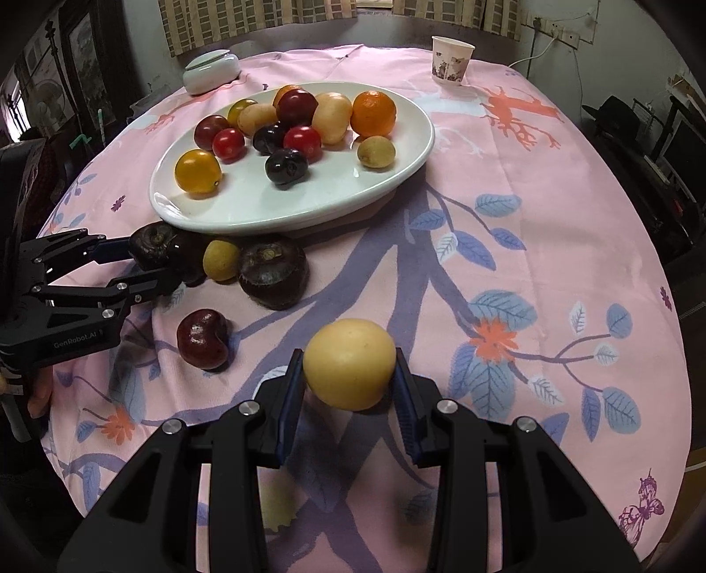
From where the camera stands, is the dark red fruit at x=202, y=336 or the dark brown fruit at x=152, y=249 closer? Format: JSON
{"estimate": "dark red fruit"}
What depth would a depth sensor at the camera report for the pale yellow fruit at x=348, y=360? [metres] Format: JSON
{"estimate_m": 0.096}
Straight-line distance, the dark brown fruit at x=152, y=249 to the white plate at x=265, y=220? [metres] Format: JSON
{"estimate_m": 0.093}
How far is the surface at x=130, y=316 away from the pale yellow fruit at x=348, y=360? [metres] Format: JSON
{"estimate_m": 0.163}
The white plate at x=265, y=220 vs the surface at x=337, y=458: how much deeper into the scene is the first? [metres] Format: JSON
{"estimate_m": 0.028}
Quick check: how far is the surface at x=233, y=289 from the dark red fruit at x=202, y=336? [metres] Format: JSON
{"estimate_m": 0.042}
